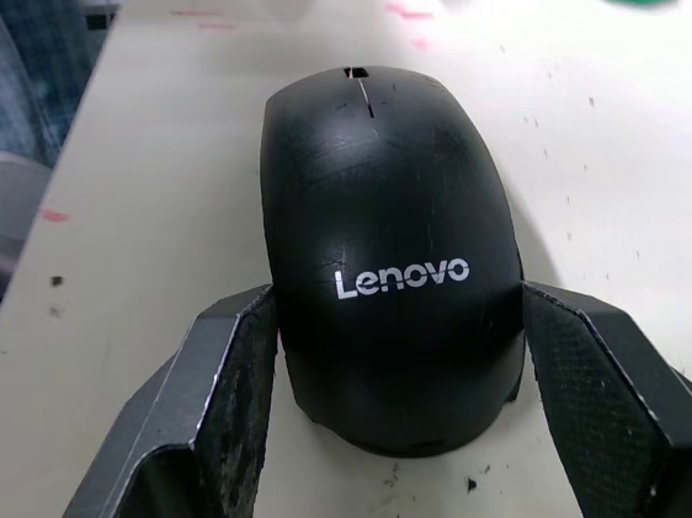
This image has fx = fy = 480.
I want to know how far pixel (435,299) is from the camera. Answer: Approximately 97 mm.
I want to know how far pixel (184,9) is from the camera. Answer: Approximately 230 mm.
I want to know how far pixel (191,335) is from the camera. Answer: Approximately 73 mm.
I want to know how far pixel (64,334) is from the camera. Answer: Approximately 135 mm.
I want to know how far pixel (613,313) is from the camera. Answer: Approximately 75 mm.
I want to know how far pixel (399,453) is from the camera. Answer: Approximately 107 mm.
